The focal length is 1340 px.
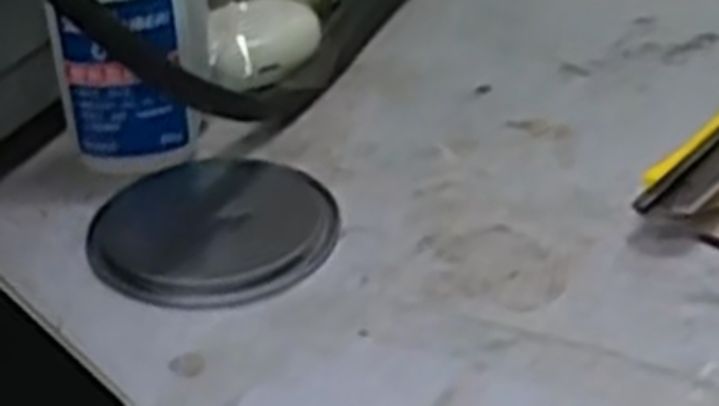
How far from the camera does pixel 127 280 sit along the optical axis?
422 mm

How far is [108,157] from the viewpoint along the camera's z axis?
480 mm

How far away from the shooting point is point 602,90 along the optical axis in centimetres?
52.0

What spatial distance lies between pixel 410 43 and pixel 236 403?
232 millimetres

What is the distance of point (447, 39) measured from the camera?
560 millimetres

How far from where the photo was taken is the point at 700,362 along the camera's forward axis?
1.239 feet

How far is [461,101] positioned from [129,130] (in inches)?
5.09

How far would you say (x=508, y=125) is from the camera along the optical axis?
0.49 m

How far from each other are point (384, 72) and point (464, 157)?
7.8cm

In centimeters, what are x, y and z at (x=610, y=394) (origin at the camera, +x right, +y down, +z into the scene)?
(6.7, 5.1, 37.0)

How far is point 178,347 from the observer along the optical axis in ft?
1.29

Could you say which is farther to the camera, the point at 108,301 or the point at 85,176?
the point at 85,176

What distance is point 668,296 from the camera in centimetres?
40.6

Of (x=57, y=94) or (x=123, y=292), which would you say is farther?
(x=57, y=94)

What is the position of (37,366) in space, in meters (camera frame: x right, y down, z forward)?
(-0.085, 0.043, 0.347)

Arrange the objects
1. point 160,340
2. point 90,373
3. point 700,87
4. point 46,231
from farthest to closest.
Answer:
point 700,87 → point 46,231 → point 160,340 → point 90,373

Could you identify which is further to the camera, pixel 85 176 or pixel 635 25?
pixel 635 25

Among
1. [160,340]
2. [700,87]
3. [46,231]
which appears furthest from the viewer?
[700,87]

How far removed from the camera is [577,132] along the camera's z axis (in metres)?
0.49

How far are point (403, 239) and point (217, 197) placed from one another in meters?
0.07

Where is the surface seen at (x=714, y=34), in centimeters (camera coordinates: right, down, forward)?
(14.0, -6.7, 55.2)

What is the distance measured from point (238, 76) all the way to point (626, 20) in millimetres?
166

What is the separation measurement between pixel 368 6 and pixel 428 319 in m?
0.22
